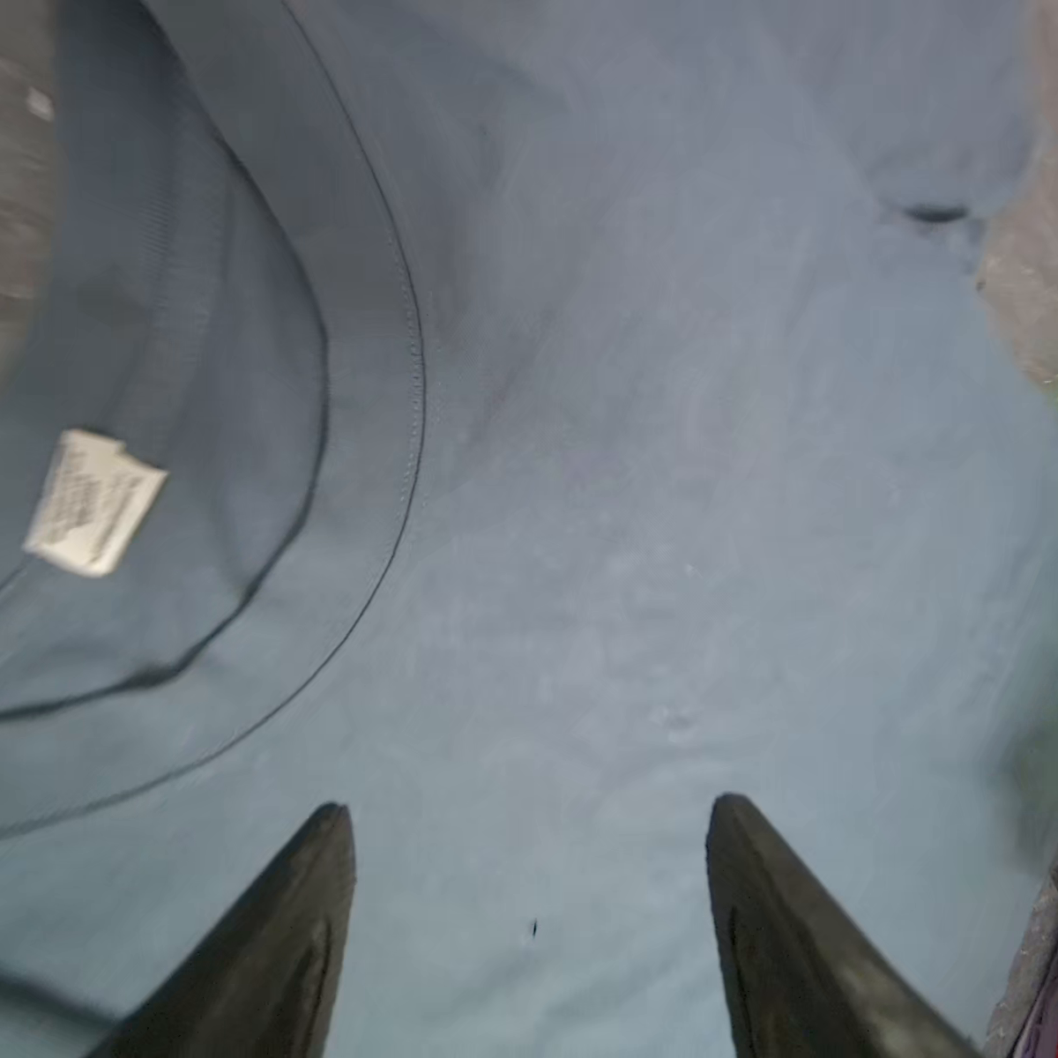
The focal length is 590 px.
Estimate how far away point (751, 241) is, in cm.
21.3
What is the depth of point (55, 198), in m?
0.121
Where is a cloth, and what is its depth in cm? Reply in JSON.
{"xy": [631, 516], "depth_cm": 20.3}
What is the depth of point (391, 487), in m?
0.162
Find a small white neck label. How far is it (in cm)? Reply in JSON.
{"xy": [102, 487], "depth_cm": 13.1}
